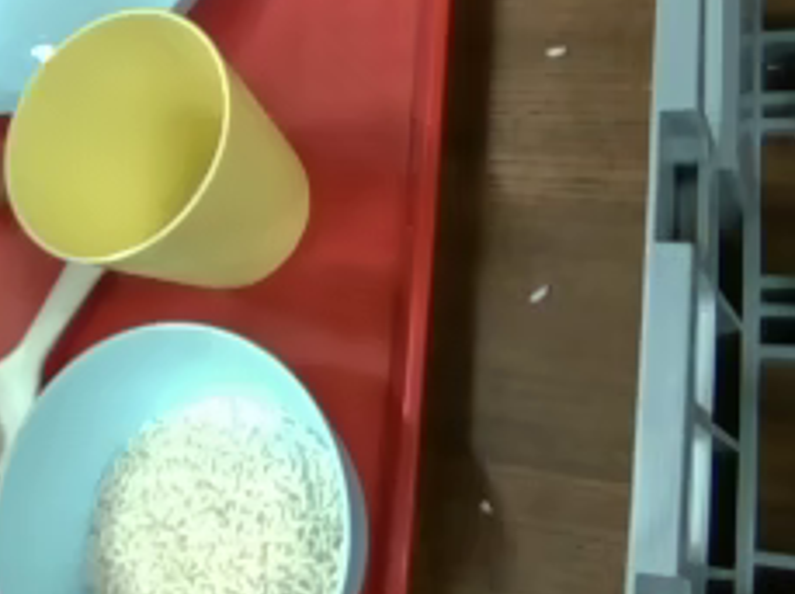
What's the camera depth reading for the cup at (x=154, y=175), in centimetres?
37.3 centimeters
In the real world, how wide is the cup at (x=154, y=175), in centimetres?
7.5 centimeters
